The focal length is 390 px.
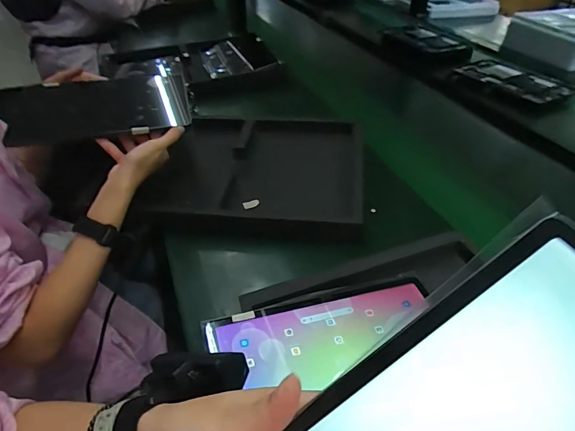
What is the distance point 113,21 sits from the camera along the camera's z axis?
126.4cm

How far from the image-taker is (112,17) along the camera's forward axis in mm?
1253

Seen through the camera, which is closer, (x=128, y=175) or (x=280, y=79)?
(x=128, y=175)

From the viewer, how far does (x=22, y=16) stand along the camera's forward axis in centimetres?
39.4

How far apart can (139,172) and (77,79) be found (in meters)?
0.26

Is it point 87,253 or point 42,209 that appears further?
point 42,209

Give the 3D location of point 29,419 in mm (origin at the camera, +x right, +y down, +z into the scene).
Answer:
(-202, 160, 306)

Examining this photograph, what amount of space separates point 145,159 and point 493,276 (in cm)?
45.7

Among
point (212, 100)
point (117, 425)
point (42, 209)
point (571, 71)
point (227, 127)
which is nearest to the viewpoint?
point (117, 425)

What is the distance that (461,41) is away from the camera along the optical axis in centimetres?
113.0

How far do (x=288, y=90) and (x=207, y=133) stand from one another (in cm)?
28.8

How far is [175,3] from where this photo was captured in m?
1.29

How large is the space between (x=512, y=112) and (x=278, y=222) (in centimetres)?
64.7

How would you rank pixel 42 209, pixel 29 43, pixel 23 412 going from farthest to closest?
pixel 29 43
pixel 42 209
pixel 23 412

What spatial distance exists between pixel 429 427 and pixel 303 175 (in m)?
0.48

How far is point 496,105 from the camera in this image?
2.956 feet

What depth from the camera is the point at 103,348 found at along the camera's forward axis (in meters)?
0.62

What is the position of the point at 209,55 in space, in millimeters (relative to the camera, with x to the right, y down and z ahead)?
(-210, -430, 1048)

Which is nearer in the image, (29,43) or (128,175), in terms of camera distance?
(128,175)

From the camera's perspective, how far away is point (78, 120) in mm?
581

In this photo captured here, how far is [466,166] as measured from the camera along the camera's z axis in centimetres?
93.2

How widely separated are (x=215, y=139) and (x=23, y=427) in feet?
1.68

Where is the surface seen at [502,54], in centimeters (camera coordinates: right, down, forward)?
(63.8, -47.6, 115.6)
